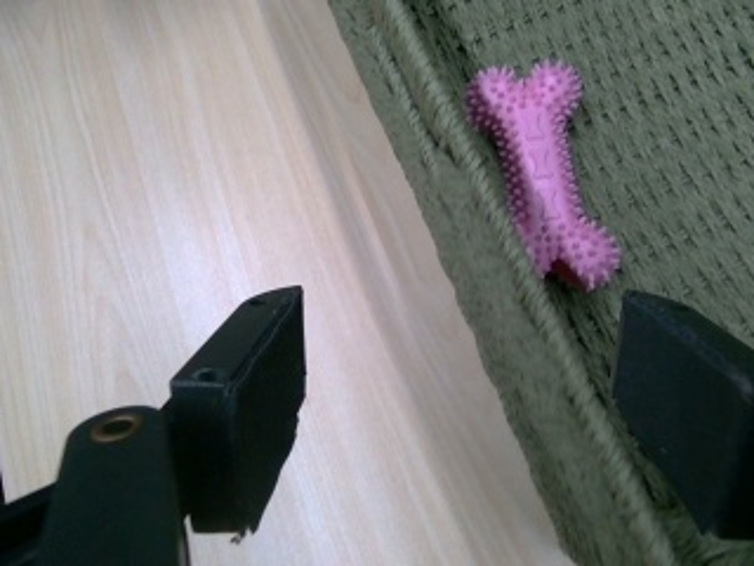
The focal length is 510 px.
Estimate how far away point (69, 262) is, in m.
0.28
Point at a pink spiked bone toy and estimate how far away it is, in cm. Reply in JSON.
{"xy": [519, 109], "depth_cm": 24.6}
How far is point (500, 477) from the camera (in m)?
0.23
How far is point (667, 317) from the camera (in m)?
0.09
